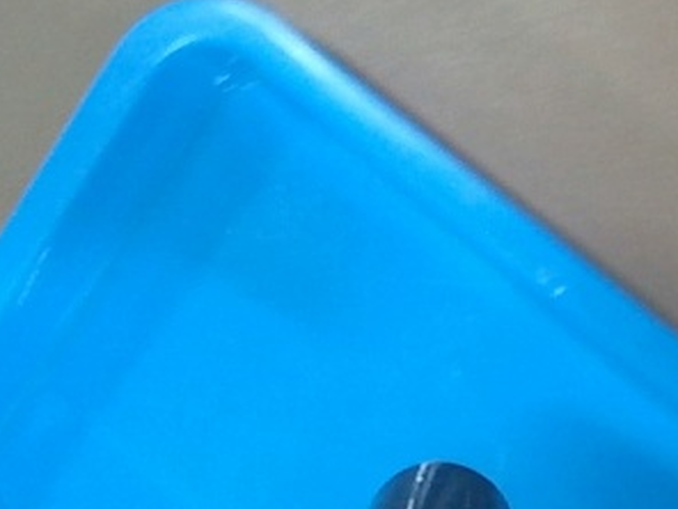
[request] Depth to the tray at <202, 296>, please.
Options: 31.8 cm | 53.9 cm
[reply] 31.8 cm
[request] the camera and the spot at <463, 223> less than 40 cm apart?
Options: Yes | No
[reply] Yes
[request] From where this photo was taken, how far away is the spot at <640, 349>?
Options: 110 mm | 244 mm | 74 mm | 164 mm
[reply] 244 mm
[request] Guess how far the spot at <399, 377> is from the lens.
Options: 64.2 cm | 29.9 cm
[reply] 29.9 cm
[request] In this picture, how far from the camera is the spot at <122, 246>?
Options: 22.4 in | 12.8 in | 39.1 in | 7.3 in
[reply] 12.8 in
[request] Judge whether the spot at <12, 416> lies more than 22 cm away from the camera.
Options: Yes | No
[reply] Yes
